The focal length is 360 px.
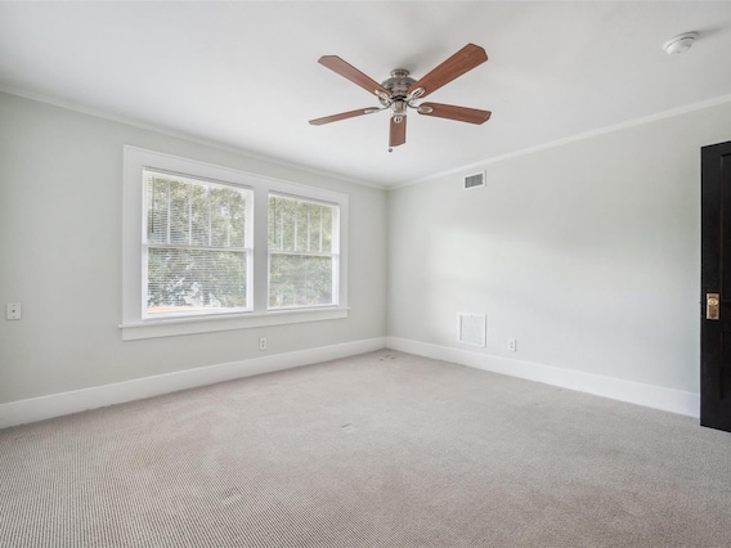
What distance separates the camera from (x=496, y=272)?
434cm

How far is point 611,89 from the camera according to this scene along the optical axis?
269 cm

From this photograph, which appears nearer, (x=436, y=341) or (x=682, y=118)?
(x=682, y=118)

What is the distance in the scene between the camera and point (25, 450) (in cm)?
241

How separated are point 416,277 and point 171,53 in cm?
386

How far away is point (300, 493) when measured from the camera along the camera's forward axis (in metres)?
1.94

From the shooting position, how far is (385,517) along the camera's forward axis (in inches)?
68.4

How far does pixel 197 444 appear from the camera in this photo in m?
2.50

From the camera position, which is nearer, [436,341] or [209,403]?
[209,403]

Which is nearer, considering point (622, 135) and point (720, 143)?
point (720, 143)

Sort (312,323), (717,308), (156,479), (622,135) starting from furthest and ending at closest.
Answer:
(312,323) → (622,135) → (717,308) → (156,479)

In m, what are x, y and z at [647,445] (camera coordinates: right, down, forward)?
(1.95, 1.19, 2.45)

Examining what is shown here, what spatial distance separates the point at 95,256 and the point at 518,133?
409 cm

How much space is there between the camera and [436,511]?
5.85 feet

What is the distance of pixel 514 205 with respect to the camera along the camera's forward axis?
164 inches

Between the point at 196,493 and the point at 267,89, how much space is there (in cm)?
271

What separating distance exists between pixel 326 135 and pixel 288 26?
5.13 ft

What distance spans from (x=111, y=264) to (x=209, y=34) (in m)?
2.20

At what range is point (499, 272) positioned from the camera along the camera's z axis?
430 centimetres

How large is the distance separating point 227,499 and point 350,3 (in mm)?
2676

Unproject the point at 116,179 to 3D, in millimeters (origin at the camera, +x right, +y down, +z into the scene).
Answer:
(-2244, -855, 3295)

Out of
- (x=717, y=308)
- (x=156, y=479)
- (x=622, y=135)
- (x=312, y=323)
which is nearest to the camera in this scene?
(x=156, y=479)

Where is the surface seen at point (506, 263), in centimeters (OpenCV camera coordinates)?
(167, -13, 423)
